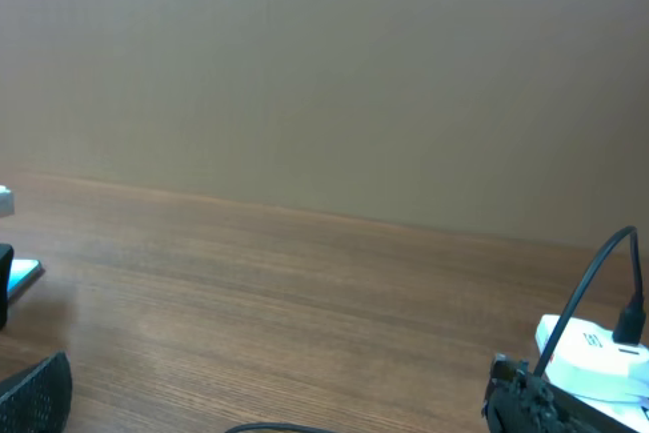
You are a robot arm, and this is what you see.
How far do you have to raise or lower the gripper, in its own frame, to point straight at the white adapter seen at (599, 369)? It's 5.5 in down in the gripper's frame.
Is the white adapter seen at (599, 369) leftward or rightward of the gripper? Right, no doubt.
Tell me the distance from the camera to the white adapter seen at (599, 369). Depth: 11.4 in.
